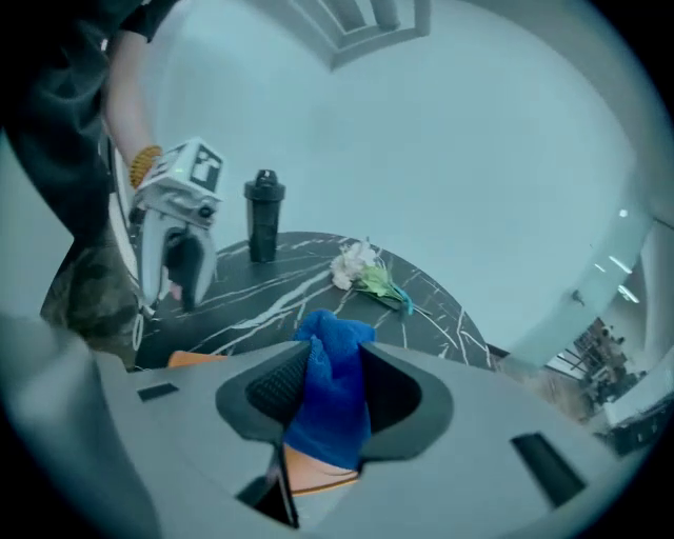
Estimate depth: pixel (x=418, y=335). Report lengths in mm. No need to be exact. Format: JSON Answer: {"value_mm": 321}
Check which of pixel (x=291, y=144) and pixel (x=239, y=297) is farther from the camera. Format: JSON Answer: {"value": "pixel (x=291, y=144)"}
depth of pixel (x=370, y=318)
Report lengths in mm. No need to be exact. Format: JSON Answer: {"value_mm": 329}
